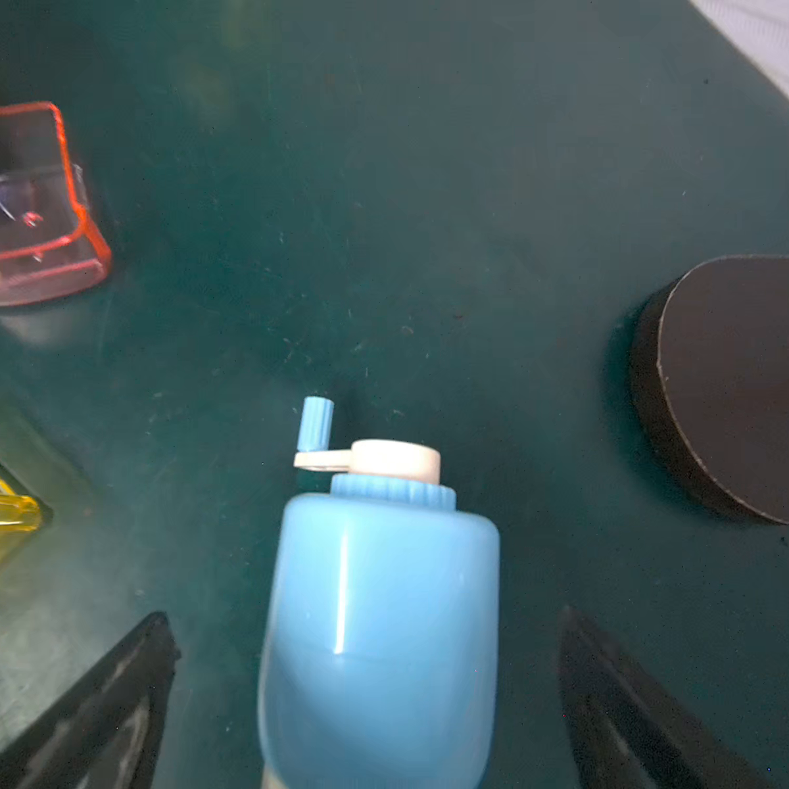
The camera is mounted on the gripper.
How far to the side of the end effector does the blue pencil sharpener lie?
Around 0.5 cm to the right.

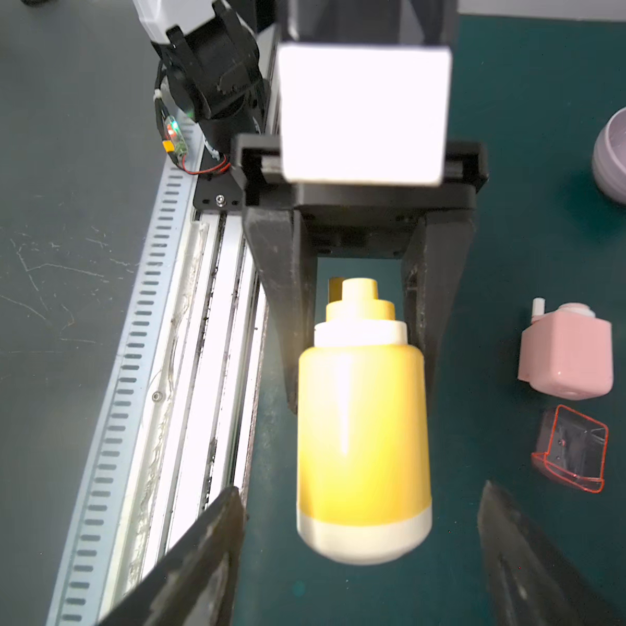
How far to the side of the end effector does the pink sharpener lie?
Around 18.6 cm to the right.

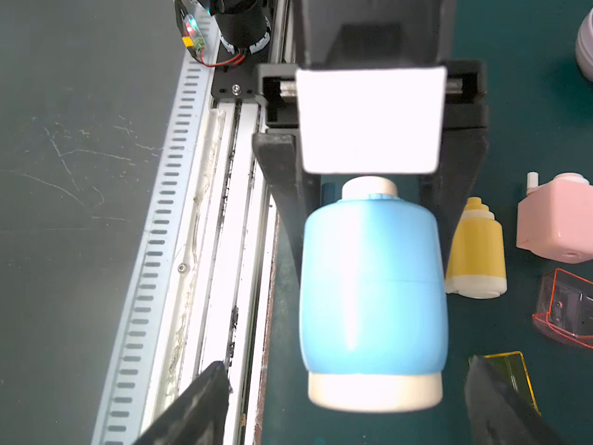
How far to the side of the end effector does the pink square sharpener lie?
Around 20.8 cm to the right.

